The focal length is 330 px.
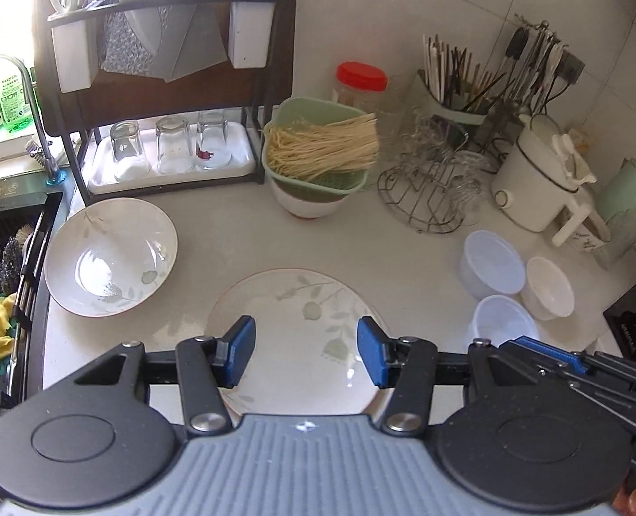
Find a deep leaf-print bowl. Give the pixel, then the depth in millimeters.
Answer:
(111, 256), 378 millimeters

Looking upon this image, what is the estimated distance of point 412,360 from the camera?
0.297 ft

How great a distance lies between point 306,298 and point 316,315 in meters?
0.023

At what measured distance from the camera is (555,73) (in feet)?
1.802

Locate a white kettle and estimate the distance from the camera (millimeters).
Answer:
(537,176), 519 millimeters

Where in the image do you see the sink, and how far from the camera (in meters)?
[39,330], 0.291 meters

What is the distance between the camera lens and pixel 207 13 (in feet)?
0.968

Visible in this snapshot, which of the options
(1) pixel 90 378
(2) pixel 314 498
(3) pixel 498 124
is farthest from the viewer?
(3) pixel 498 124

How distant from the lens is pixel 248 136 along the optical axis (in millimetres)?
578

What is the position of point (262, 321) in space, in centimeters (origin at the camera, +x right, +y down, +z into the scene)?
(-6.2, 7.1, 36.5)

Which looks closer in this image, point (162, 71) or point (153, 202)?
point (162, 71)

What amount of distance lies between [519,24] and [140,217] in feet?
2.684

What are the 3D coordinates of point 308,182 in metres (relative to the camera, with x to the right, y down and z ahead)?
(-0.011, -0.092, 0.400)

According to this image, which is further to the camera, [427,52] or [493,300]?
[427,52]

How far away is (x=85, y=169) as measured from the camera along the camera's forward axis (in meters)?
0.465

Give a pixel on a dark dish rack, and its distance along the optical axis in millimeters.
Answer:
[170,101], 421 millimeters

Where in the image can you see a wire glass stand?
[432,189]

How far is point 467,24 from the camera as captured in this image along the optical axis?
0.513 meters

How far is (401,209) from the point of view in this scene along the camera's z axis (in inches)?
21.23

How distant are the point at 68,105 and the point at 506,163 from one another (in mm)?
804

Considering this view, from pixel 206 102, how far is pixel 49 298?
36.3 centimetres

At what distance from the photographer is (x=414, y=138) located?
0.512 metres
